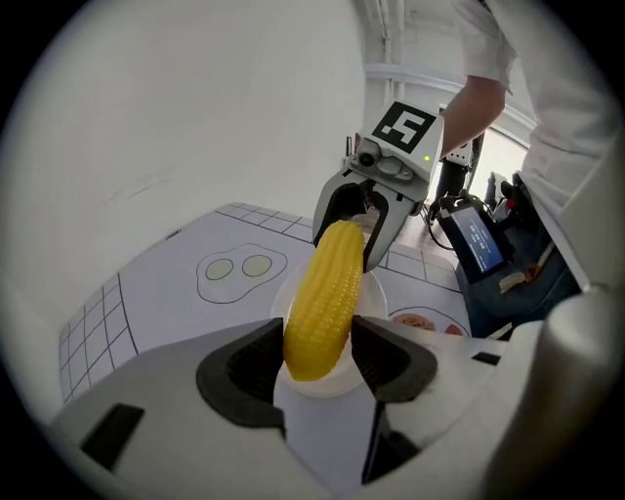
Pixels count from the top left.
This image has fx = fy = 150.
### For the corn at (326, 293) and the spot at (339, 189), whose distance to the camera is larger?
the spot at (339, 189)

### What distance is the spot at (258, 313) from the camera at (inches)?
6.1 in

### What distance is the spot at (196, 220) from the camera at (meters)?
0.329 m

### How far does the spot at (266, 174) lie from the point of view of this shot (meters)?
0.514 m

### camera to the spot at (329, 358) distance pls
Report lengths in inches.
3.1 in

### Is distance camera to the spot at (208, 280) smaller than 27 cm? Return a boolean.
true

